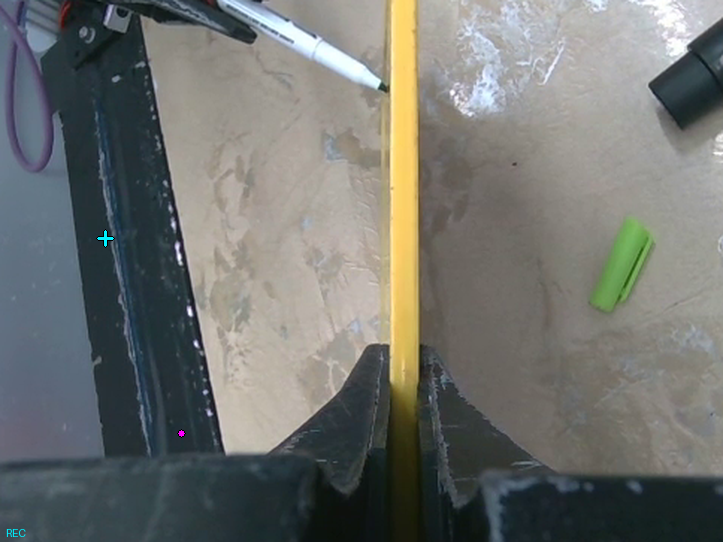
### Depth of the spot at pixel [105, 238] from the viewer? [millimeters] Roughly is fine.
Roughly 478 millimeters

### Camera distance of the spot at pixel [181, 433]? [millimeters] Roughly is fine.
Roughly 404 millimeters

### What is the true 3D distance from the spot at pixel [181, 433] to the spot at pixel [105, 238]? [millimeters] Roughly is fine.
Roughly 173 millimeters

